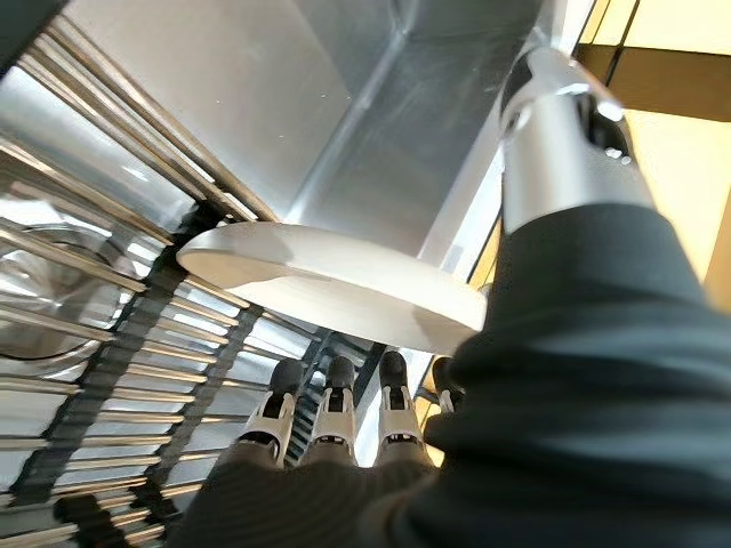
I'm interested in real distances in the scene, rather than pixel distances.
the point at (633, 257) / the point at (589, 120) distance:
0.033 m
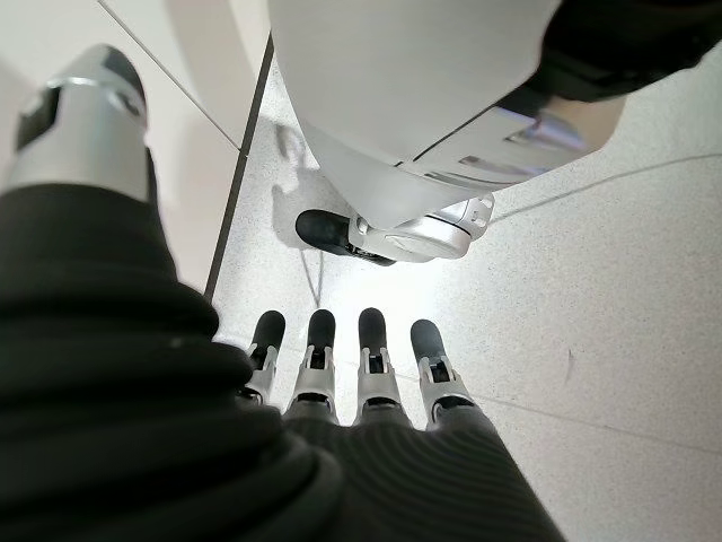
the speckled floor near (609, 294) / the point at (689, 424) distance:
0.259 m
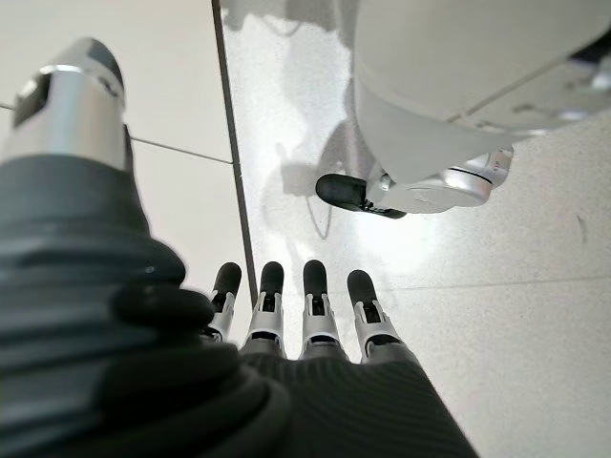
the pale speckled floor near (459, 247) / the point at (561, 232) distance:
0.168 m
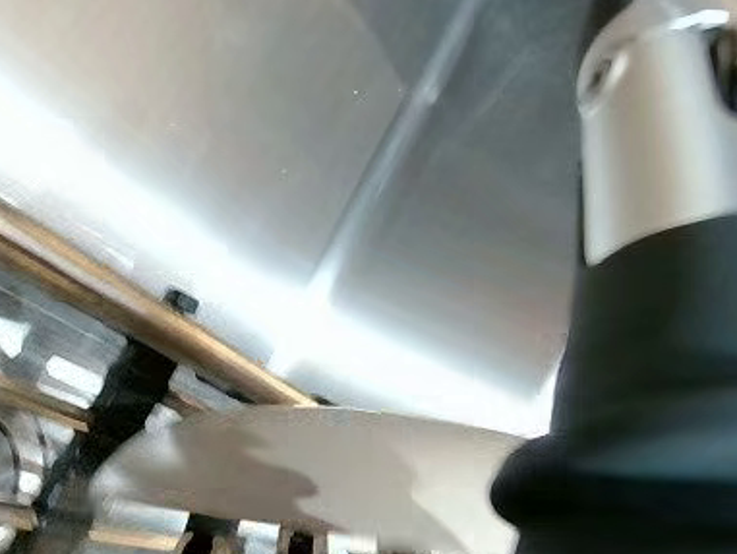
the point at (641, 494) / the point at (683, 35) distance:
0.059 m
